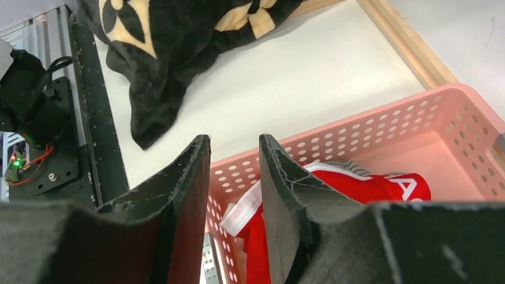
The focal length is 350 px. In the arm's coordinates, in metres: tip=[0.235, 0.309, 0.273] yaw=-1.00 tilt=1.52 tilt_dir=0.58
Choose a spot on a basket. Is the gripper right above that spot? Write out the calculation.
Basket: pixel (395, 124)
Spot straight below the gripper: (277, 264)
Error right in the image ≈ 0.138 m
Error up in the image ≈ 0.123 m
Image right, in the arm's axes = (cos(yaw), sin(yaw)) = (cos(-1.00), sin(-1.00)) = (0.540, -0.841)
Image up, in the arm's axes = (-sin(yaw), cos(yaw)) = (0.841, 0.540)
Move = error right × image right + error up × image up = 0.138 × (0.540, -0.841) + 0.123 × (0.841, 0.540) = (0.178, -0.050) m
New position = tip + move = (0.235, 0.309) + (0.178, -0.050) = (0.413, 0.259) m
Distance to move = √(0.178² + (-0.050)²) = 0.185 m
Lined up (within 0.02 m)? 0.185 ≥ 0.02, so no
